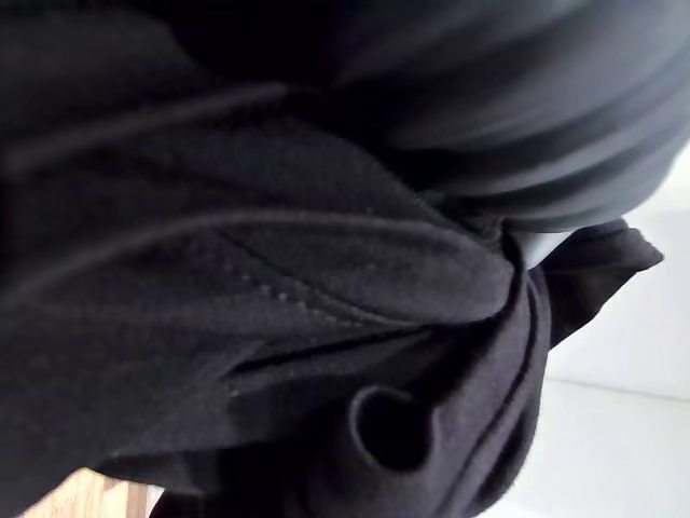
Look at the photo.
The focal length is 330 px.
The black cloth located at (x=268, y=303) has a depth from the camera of 5.4 cm.
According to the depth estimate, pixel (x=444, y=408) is 6.3 cm from the camera.
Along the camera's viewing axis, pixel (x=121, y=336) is 4.7 cm out.
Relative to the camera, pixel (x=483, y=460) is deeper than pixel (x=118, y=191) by 3.1 cm.
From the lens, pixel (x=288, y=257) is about 5.5 cm away.
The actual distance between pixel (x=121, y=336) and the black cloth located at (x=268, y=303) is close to 2.1 cm.
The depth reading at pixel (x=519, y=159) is 6.3 cm.
